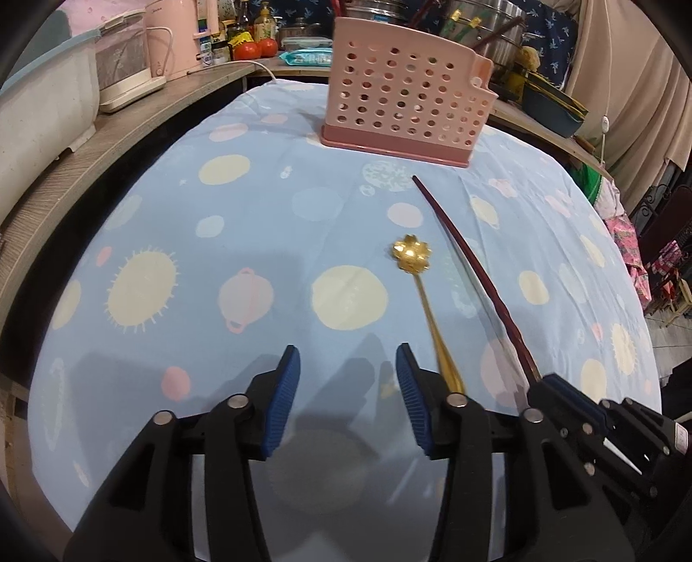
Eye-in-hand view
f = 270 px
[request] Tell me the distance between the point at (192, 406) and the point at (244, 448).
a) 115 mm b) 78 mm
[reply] b)
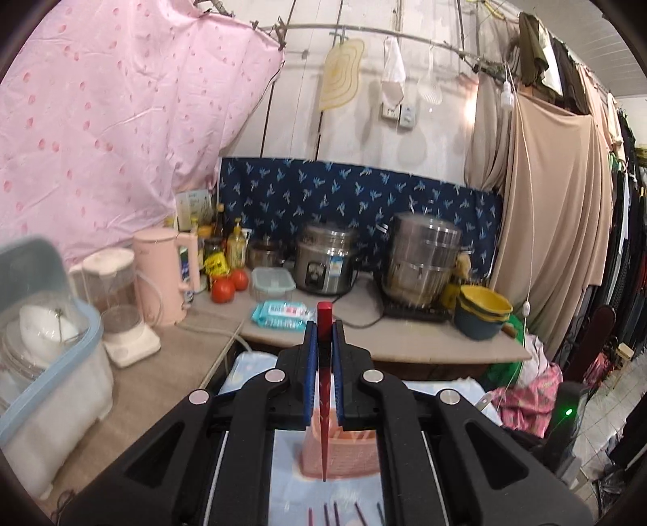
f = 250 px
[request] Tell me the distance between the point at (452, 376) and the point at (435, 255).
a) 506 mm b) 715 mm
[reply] a)
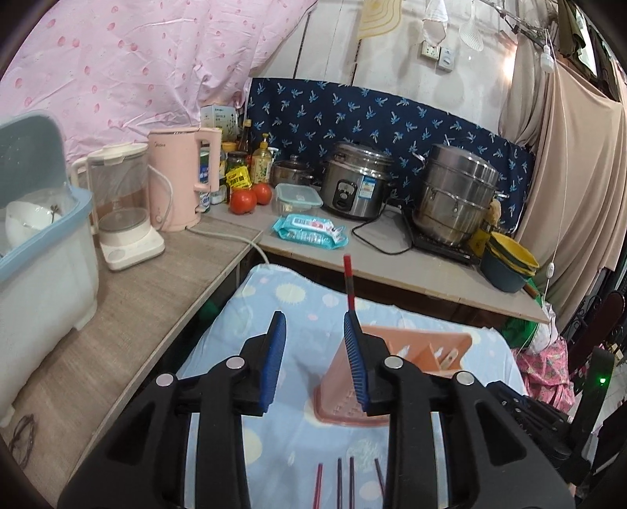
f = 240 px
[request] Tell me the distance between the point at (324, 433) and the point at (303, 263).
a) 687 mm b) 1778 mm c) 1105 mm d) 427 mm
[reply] d)
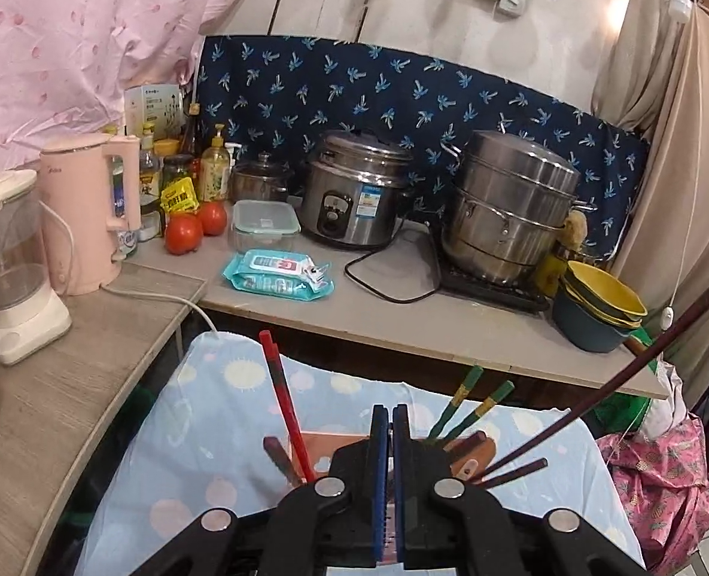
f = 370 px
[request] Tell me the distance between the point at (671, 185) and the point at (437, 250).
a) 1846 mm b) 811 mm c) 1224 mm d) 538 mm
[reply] b)
